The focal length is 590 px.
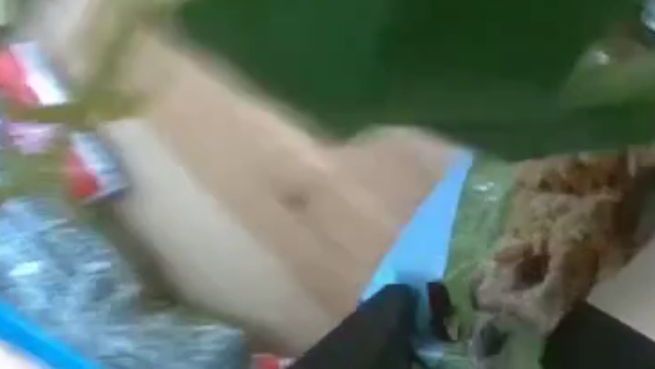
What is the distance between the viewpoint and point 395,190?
0.11 m

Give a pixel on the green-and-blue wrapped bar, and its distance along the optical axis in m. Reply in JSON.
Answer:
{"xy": [540, 239], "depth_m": 0.086}

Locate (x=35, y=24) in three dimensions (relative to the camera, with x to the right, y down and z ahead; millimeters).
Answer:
(-61, -34, 137)

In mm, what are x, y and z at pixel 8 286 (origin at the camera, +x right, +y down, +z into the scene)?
(-56, 18, 113)

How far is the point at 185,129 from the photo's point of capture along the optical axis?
12.9 cm

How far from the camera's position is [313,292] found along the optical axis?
0.12 metres

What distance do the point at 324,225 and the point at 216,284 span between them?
0.03 m

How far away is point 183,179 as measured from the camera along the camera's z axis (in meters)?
0.13

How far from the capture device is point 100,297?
4.68 inches

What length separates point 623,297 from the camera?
98mm

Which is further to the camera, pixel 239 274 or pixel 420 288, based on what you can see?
pixel 239 274

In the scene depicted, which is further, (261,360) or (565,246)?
(261,360)

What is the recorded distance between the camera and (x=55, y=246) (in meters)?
0.12

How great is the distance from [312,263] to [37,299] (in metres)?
0.05

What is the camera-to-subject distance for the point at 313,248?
123mm

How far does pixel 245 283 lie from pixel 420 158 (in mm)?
50

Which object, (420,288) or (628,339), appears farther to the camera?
(420,288)
